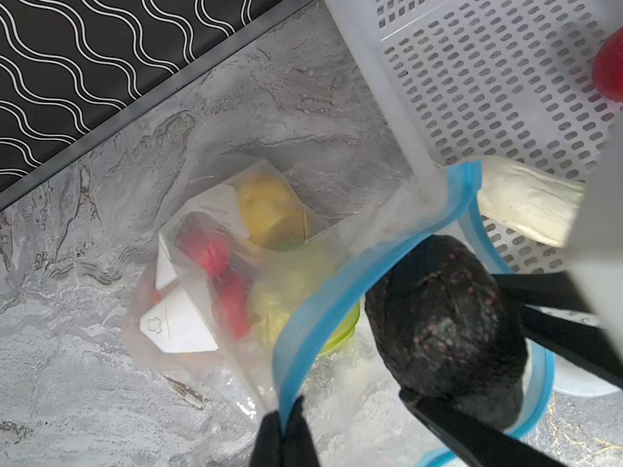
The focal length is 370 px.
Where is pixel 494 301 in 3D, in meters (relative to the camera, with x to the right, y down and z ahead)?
(0.059, 0.020, 0.124)

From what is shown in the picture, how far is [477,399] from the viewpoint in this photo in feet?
0.42

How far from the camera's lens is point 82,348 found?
39.9 cm

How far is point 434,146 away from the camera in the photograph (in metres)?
0.36

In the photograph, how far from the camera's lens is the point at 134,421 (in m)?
0.38

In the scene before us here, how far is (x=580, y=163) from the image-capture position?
0.33m

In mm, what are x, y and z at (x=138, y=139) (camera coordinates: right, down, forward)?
(-205, -104, 422)

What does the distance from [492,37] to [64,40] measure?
1.383 ft

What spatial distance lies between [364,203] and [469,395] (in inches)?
9.88

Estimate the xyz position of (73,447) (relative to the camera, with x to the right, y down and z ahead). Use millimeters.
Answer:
(-257, 215, 385)

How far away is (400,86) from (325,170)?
4.13 inches

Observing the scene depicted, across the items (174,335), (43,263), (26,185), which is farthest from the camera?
(26,185)

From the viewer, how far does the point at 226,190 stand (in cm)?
34.3

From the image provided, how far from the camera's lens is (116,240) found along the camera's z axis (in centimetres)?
41.0

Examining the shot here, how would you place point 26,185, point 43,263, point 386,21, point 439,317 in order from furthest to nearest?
point 26,185, point 43,263, point 386,21, point 439,317

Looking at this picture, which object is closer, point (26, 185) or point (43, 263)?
point (43, 263)

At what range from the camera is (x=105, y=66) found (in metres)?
0.40

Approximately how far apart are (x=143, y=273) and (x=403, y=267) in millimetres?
347

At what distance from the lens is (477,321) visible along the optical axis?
0.396 feet

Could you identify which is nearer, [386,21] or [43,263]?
[386,21]

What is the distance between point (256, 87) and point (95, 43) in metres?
0.17

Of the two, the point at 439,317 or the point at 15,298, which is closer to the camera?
the point at 439,317

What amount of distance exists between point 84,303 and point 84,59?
25.2 centimetres
